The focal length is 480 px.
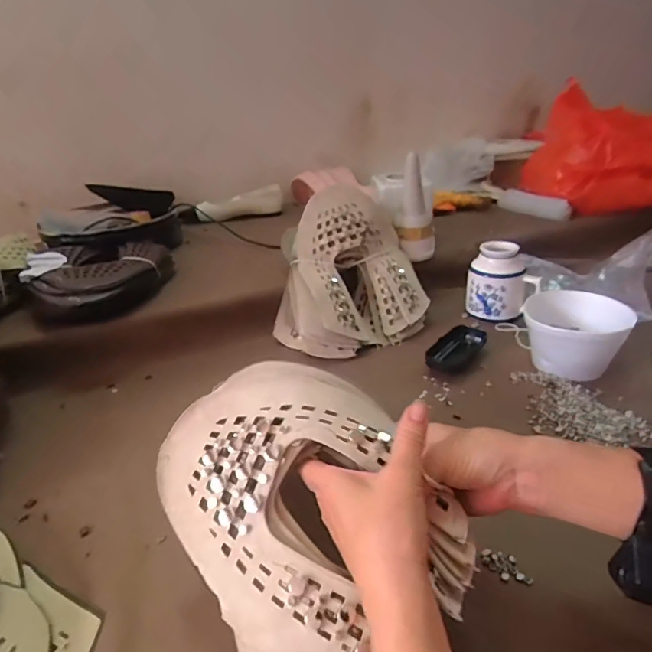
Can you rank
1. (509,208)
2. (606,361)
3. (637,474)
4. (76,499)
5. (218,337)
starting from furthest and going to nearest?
(509,208)
(218,337)
(606,361)
(76,499)
(637,474)

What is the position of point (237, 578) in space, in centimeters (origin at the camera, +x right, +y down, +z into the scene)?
(-6.0, 17.1, 32.4)

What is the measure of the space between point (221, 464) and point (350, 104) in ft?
4.66

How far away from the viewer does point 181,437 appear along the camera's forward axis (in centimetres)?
38.3

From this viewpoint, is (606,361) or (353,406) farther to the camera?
(606,361)

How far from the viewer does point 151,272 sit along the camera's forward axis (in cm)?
75.1

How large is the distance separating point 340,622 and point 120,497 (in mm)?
297

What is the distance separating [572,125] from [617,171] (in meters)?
0.13

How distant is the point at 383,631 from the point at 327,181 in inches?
40.69

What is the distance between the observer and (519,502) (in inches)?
13.37

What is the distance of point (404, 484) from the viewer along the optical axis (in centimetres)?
30.1

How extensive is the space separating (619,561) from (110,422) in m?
0.56

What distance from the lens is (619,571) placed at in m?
0.30

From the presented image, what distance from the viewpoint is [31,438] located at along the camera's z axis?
58.0 centimetres

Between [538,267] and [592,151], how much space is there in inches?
10.41

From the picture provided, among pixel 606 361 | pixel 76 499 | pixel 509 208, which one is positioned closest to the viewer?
pixel 76 499

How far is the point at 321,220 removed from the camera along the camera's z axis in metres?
0.75

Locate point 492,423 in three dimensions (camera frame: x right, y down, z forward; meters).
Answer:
(0.196, 0.115, 0.564)

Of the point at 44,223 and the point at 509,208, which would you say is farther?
the point at 509,208

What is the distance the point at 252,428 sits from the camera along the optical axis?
1.215 ft

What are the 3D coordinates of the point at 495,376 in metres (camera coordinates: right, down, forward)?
(0.225, 0.068, 0.637)

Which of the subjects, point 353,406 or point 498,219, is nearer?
point 353,406

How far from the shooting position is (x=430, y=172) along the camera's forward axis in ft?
4.18
